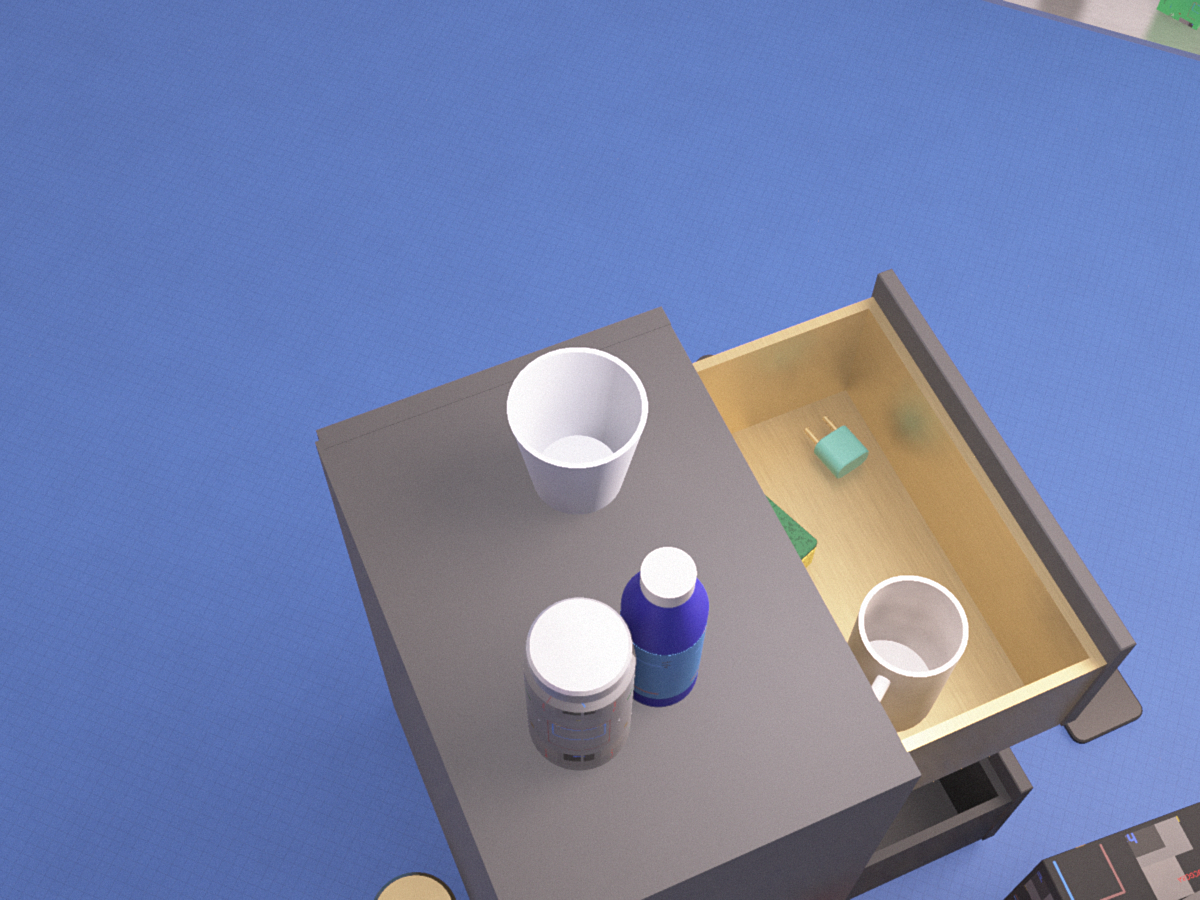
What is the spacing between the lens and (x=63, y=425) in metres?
1.627

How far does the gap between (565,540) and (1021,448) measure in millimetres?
778

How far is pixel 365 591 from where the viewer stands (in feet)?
3.700

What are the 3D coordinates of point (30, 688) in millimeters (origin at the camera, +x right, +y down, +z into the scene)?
(-544, 228, 1483)

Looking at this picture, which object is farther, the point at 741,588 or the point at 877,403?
the point at 877,403

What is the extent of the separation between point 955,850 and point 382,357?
30.37 inches

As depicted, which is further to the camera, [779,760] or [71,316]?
[71,316]

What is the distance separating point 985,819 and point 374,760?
1.821 ft

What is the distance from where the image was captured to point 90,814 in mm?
1423

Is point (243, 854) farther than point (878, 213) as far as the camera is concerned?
No

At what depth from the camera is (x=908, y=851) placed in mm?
1295

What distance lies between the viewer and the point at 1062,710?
107.8 centimetres

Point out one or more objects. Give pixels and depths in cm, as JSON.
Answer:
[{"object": "mug", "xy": [910, 642], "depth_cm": 112.9}, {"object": "bottle", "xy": [665, 626], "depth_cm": 85.4}]

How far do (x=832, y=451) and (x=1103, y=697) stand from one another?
0.475 meters

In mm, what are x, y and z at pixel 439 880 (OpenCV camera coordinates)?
(-133, 358, 1290)

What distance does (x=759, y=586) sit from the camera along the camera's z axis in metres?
0.988

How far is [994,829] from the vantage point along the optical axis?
4.513ft

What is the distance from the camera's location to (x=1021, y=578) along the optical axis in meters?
1.070
